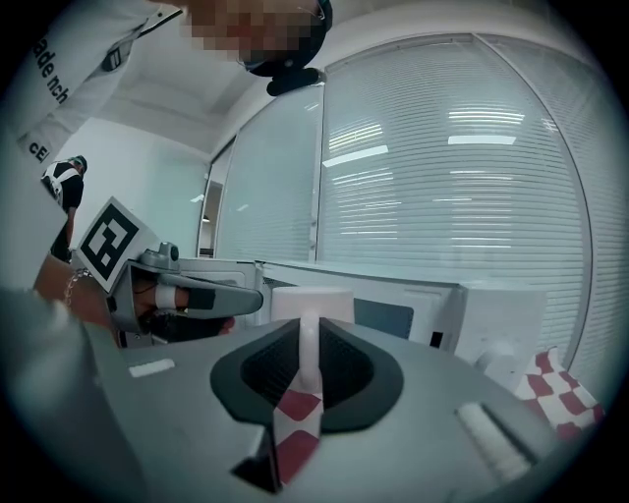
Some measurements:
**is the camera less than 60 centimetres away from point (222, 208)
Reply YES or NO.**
NO.

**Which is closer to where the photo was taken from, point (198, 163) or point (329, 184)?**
point (329, 184)

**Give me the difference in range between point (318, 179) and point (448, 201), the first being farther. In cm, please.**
27.9

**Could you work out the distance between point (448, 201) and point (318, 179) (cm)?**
53.1

